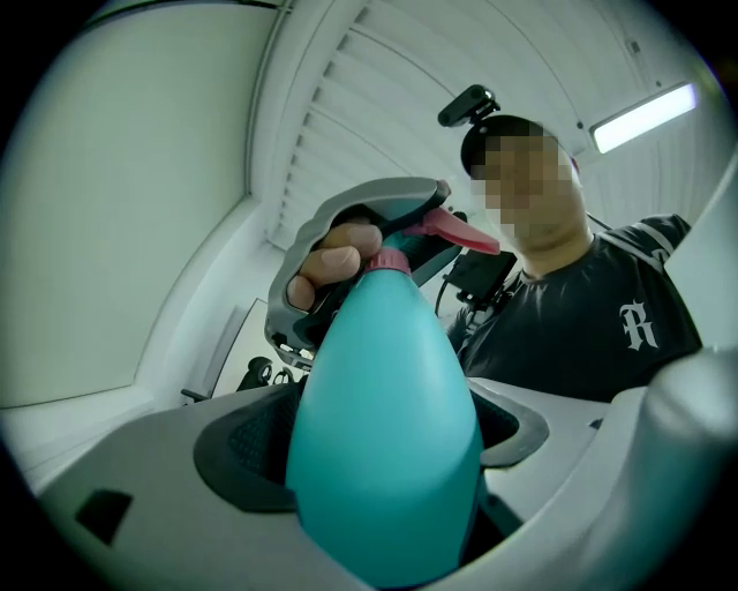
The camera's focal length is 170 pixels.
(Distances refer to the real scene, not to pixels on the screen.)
The estimated distance from the spot at pixel (219, 257) to the spot at pixel (258, 244) is 103 cm.
From where the picture was taken, the spot at pixel (449, 163) is about 124 cm away.
The real-world distance between the spot at pixel (250, 267) and the spot at pixel (449, 163) is approximately 289 cm.
The spot at pixel (250, 267) is at a depth of 236 cm.
The camera is separated from the spot at pixel (283, 188) by 183 cm.
